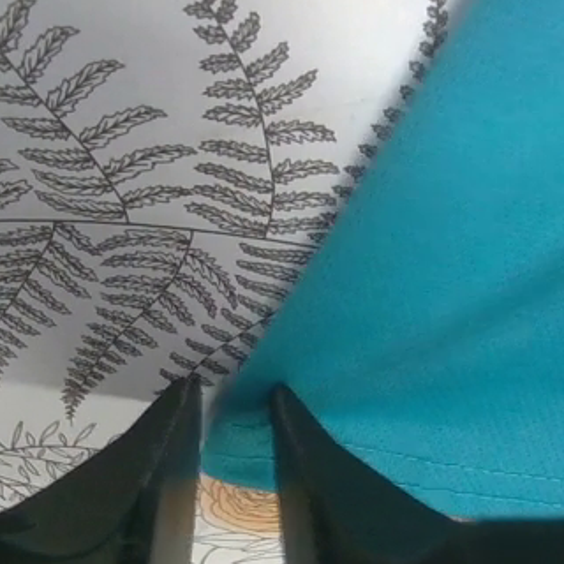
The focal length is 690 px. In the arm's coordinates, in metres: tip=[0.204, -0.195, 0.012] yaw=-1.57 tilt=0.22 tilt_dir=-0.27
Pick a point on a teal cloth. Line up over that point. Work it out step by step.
Teal cloth: at (554, 309)
Where the gripper would land: (230, 400)
Offset right in the picture ≈ 0.061 m
Offset up in the picture ≈ 0.028 m
Picture right, in the arm's axes = (cos(yaw), sin(yaw)) = (cos(-1.57), sin(-1.57)) = (0.001, -1.000)
Picture up, in the arm's axes = (-sin(yaw), cos(yaw)) = (1.000, 0.001)
Move = offset right · picture right + offset up · picture up = 0.061 · (0.001, -1.000) + 0.028 · (1.000, 0.001) = (0.028, -0.061) m
New position = tip + move = (0.204, -0.195) + (0.028, -0.061) = (0.232, -0.256) m
Length of the move = √(0.028² + (-0.061)²) = 0.067 m
Already lined up (within 0.02 m)? 0.067 ≥ 0.02, so no
